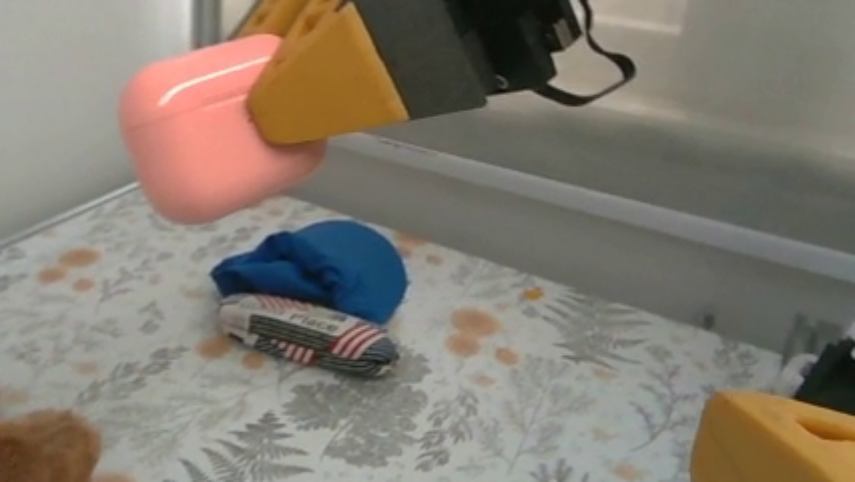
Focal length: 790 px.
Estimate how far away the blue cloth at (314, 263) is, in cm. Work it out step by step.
Actual size ≈ 15.8 cm
Edges: (248, 251), (406, 280)
Apparent size = √((406 - 248)² + (280 - 251)²) = 161 px
Depth = focal length · actual size / apparent size = 790 · 15.8 / 161 = 77.5 cm
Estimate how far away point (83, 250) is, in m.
0.827
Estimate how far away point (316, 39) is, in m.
0.205
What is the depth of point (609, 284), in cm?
90.2
